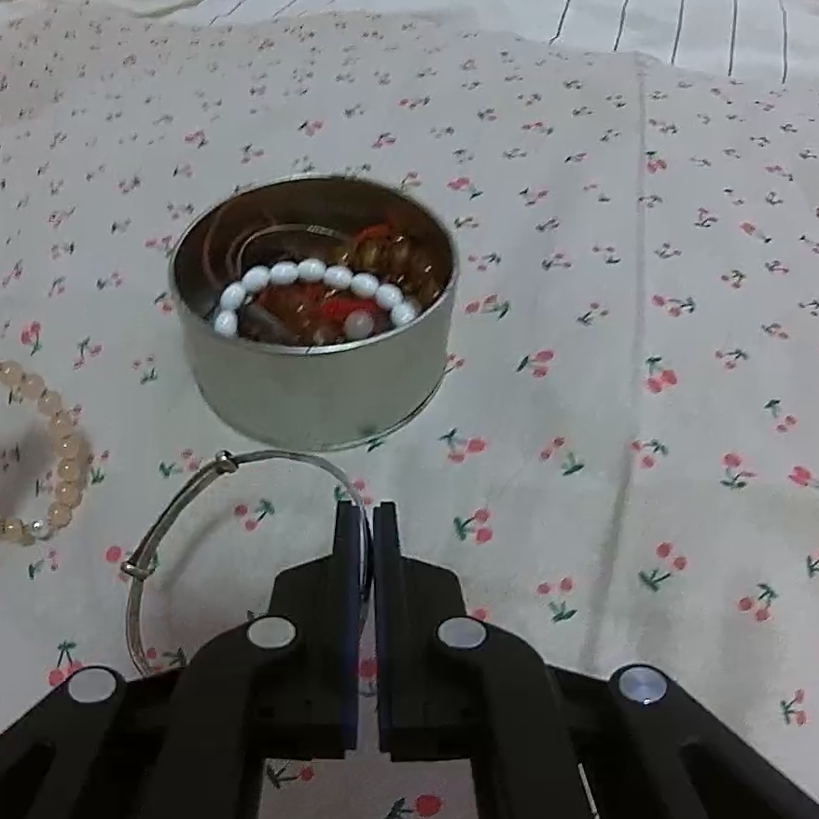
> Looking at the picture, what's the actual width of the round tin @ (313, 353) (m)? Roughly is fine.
0.08 meters or so.
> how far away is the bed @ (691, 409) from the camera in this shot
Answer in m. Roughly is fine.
Depth: 0.17 meters.
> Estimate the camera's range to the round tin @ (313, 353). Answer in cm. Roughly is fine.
Looks like 16 centimeters.
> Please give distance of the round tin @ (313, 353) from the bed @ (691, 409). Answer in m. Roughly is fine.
Roughly 0.13 meters in a straight line.
